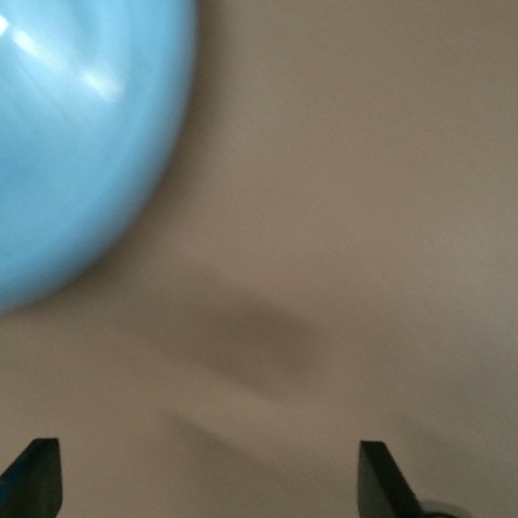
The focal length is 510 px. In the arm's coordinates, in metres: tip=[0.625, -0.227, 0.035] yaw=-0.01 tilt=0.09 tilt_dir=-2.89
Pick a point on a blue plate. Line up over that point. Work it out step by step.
Blue plate: at (1, 94)
Where the gripper would land: (224, 421)
Offset right in the picture: about -0.079 m
Offset up in the picture: about 0.129 m
Picture right, in the arm's axes = (cos(yaw), sin(yaw)) = (cos(-0.01), sin(-0.01)) = (1.000, -0.010)
Picture up, in the arm's axes = (-sin(yaw), cos(yaw)) = (0.010, 1.000)
Move = offset right * picture right + offset up * picture up = -0.079 * (1.000, -0.010) + 0.129 * (0.010, 1.000) = (-0.078, 0.130) m
New position = tip + move = (0.625, -0.227) + (-0.078, 0.130) = (0.547, -0.097) m
Length of the move = sqrt((-0.078)^2 + 0.130^2) = 0.152 m
Already lined up (within 0.02 m)? 0.152 >= 0.02, so no
